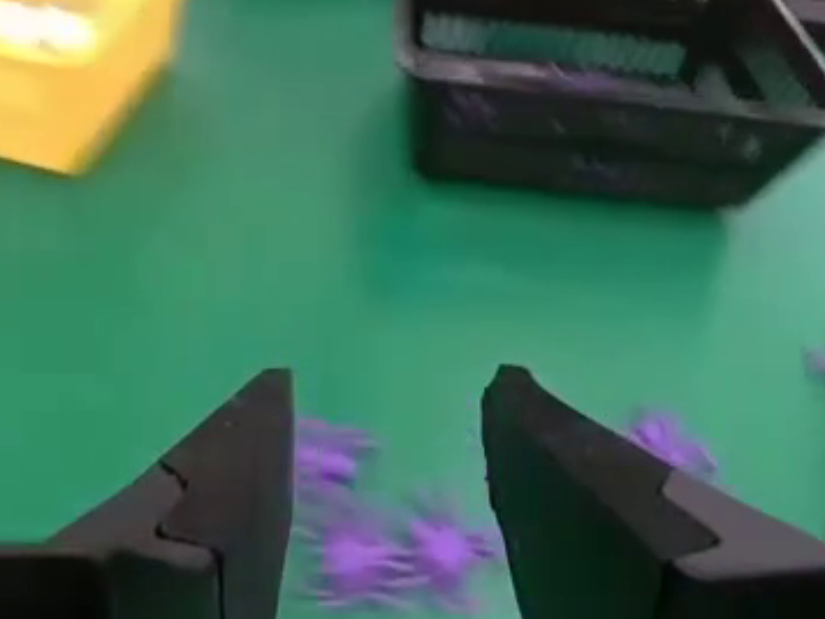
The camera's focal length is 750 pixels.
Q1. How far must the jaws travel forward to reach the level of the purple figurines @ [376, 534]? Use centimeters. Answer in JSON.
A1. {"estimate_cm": 6}

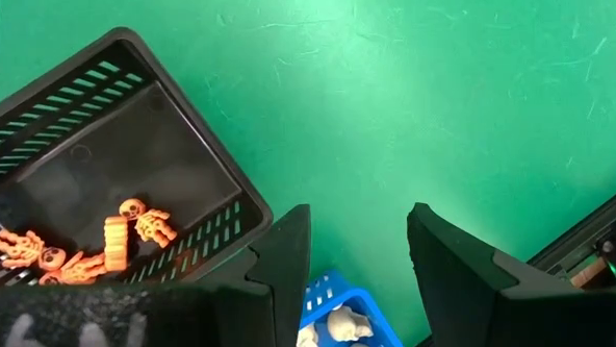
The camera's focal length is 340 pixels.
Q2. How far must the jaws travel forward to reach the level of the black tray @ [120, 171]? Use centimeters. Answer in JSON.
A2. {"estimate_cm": 9}

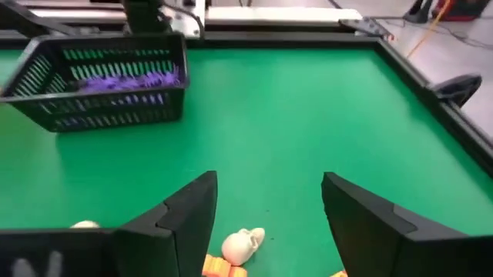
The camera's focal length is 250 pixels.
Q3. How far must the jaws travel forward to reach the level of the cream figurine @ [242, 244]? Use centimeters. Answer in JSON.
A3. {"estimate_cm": 4}

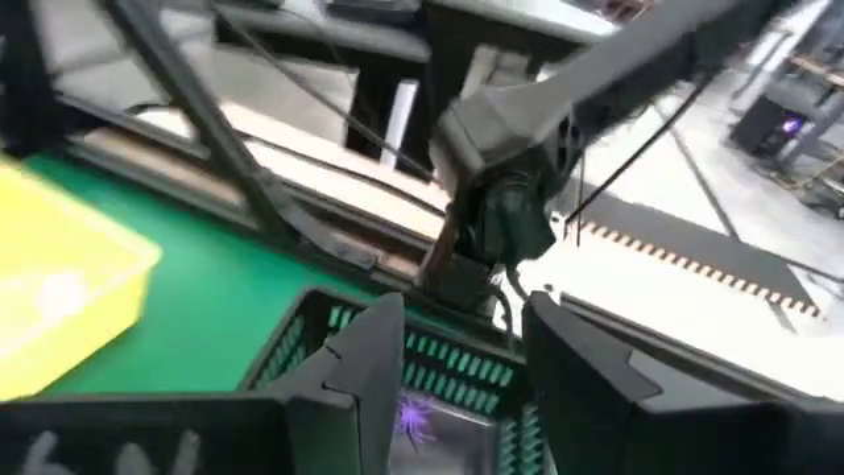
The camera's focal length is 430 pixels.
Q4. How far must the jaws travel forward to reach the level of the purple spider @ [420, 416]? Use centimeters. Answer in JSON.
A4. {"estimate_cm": 11}

